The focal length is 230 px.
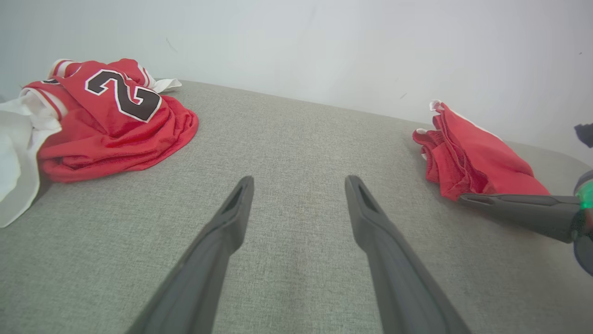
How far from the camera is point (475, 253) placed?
218 mm

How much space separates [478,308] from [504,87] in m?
0.62

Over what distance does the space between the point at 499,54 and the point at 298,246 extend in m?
0.66

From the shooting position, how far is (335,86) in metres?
0.57

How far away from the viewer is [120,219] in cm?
19.1

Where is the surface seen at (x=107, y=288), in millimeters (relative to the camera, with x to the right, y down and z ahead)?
(-137, 81, 156)

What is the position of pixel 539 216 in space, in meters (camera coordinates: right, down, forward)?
(0.189, 0.032, 0.165)

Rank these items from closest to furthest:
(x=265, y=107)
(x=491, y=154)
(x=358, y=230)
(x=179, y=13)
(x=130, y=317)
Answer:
1. (x=358, y=230)
2. (x=130, y=317)
3. (x=491, y=154)
4. (x=265, y=107)
5. (x=179, y=13)

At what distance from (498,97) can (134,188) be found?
0.80m

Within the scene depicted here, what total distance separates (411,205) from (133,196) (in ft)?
0.93

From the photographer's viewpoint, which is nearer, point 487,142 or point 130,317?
point 130,317

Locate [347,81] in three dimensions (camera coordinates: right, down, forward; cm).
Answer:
(12.7, -23.6, 55.8)

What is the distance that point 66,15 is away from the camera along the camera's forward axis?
48.1cm

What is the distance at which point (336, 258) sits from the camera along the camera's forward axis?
19.4 centimetres

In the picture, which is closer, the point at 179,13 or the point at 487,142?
the point at 487,142

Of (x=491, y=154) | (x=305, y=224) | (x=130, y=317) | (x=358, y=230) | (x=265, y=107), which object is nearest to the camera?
(x=358, y=230)

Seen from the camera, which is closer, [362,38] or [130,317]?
[130,317]

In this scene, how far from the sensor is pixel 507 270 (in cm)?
21.0

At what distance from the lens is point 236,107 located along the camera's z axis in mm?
359

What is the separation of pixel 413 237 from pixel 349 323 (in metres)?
0.11

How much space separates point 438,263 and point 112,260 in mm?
278

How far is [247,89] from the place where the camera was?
0.58 m

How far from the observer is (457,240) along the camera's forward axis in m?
0.23
